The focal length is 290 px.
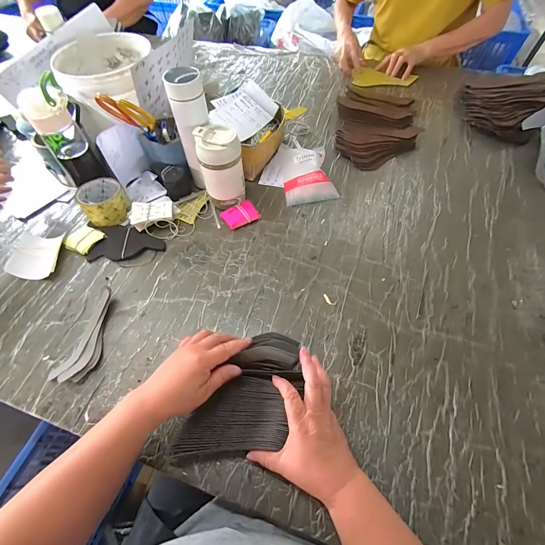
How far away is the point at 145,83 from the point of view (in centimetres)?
59.4

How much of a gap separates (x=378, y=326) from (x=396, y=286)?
89 mm

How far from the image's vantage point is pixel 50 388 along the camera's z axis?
1.438 feet

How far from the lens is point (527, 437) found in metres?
0.383

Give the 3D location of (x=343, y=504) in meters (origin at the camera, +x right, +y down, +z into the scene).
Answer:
(0.077, 0.251, 0.315)

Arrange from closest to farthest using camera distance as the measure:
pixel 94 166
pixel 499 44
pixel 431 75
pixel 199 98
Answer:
pixel 199 98 → pixel 94 166 → pixel 431 75 → pixel 499 44

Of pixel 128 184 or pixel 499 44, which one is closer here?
pixel 128 184

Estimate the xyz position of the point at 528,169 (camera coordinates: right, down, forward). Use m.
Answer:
(0.594, -0.240, 0.676)

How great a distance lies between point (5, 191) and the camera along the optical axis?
67.2cm

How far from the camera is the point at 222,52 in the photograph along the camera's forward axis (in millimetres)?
1028

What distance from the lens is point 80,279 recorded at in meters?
0.545

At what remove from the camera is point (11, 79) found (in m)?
0.598

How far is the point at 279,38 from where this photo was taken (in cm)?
132.2

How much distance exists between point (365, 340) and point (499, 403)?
0.194 m

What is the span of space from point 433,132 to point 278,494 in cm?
86.2

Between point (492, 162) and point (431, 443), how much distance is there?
0.663 meters

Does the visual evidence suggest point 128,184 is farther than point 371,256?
Yes

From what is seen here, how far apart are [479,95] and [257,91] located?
60.8 cm

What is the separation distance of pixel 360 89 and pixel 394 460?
92.6 centimetres

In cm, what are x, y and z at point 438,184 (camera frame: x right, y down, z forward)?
(37.9, -20.0, 66.2)

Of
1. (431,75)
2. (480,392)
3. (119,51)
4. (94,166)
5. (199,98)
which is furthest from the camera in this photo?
(431,75)

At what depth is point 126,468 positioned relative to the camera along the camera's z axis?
0.339 meters
